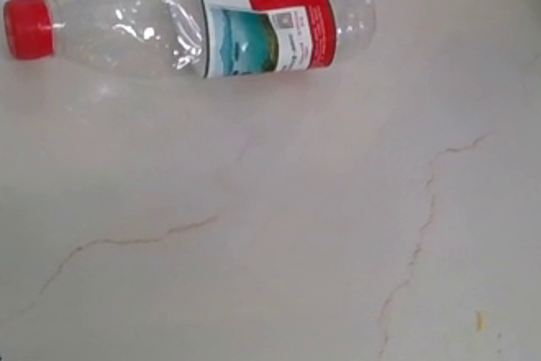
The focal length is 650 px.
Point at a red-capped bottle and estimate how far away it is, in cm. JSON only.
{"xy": [192, 25], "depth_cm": 35.7}
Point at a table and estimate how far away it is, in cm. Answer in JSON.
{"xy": [274, 289], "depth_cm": 32.2}
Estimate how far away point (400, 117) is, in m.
0.45
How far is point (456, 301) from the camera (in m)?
0.36
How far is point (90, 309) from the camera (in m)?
0.28
